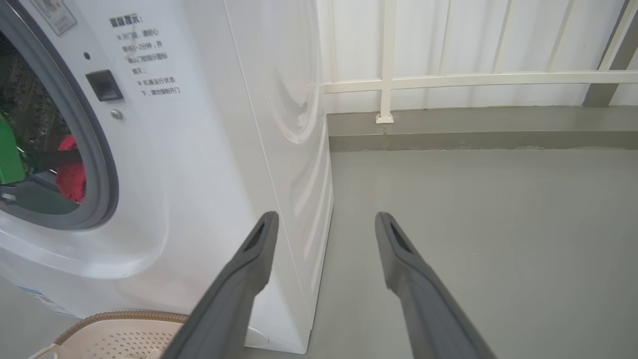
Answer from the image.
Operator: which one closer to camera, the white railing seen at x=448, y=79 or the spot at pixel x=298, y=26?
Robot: the spot at pixel x=298, y=26
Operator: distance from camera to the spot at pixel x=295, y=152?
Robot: roughly 34.6 centimeters
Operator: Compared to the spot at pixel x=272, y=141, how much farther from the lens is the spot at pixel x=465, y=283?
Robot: roughly 26.8 centimeters
